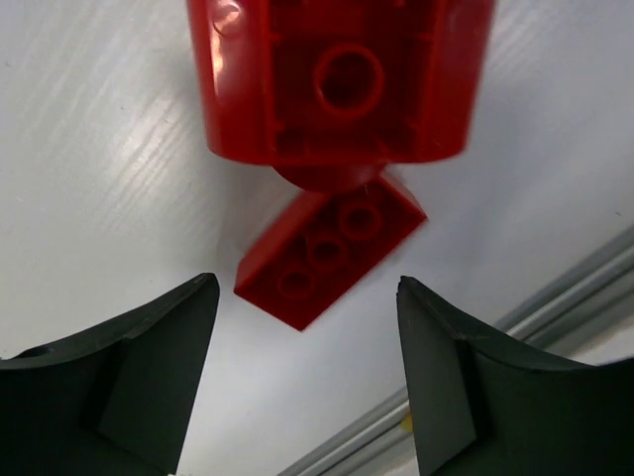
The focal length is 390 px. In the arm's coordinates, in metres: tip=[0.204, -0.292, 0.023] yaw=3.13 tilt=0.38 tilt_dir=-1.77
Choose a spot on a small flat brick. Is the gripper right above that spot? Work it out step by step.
Small flat brick: pixel (332, 248)
Where the gripper would land: (301, 285)
Gap right in the picture ≈ 0.011 m
Gap up in the picture ≈ 0.022 m
Picture right, in the arm's axes = (cos(yaw), sin(yaw)) = (cos(3.13), sin(3.13)) = (-1.000, 0.012)
Picture up, in the arm's axes = (-sin(yaw), cos(yaw)) = (-0.012, -1.000)
Move = gap right · picture right + gap up · picture up = 0.011 · (-1.000, 0.012) + 0.022 · (-0.012, -1.000) = (-0.011, -0.022) m
Target = tip + move = (0.204, -0.292) + (-0.011, -0.022) = (0.193, -0.314) m
Length of the move = √((-0.011)² + (-0.022)²) = 0.025 m
Lined up (within 0.02 m)? 0.025 ≥ 0.02, so no
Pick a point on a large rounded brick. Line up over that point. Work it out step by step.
Large rounded brick: pixel (337, 79)
Where the gripper would land: (301, 285)
Gap right in the picture ≈ 0.007 m
Gap up in the picture ≈ 0.078 m
Picture right, in the arm's axes = (cos(yaw), sin(yaw)) = (cos(3.13), sin(3.13)) = (-1.000, 0.012)
Picture up, in the arm's axes = (-sin(yaw), cos(yaw)) = (-0.012, -1.000)
Move = gap right · picture right + gap up · picture up = 0.007 · (-1.000, 0.012) + 0.078 · (-0.012, -1.000) = (-0.008, -0.078) m
Target = tip + move = (0.204, -0.292) + (-0.008, -0.078) = (0.196, -0.370) m
Length of the move = √((-0.008)² + (-0.078)²) = 0.078 m
Already lined up (within 0.02 m)? 0.078 ≥ 0.02, so no
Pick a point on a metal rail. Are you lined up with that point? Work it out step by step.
Metal rail: pixel (370, 435)
Where the gripper would land: (301, 285)
Gap right in the picture ≈ 0.039 m
Gap up in the picture ≈ -0.120 m
Picture right, in the arm's axes = (cos(yaw), sin(yaw)) = (cos(3.13), sin(3.13)) = (-1.000, 0.012)
Picture up, in the arm's axes = (-sin(yaw), cos(yaw)) = (-0.012, -1.000)
Move = gap right · picture right + gap up · picture up = 0.039 · (-1.000, 0.012) + (-0.120) · (-0.012, -1.000) = (-0.038, 0.120) m
Target = tip + move = (0.204, -0.292) + (-0.038, 0.120) = (0.166, -0.172) m
Length of the move = √((-0.038)² + 0.120²) = 0.126 m
Lined up (within 0.02 m)? 0.126 ≥ 0.02, so no
